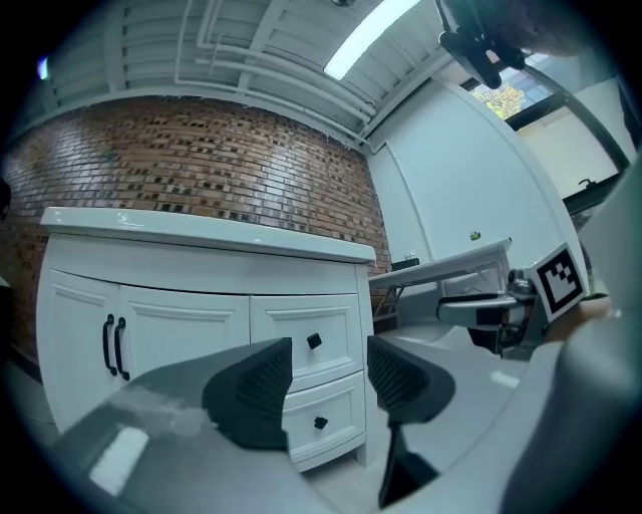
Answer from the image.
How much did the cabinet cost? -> The photo gives no way to tell its price.
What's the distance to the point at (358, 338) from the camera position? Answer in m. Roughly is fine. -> around 0.40m
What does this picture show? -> A fisheye view past a gripper's jaws shows a cabinet with doors and drawers in front of a brick wall, with a table and another device off to the right.
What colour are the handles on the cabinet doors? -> They are black.
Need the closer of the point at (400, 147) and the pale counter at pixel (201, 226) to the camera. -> the pale counter at pixel (201, 226)
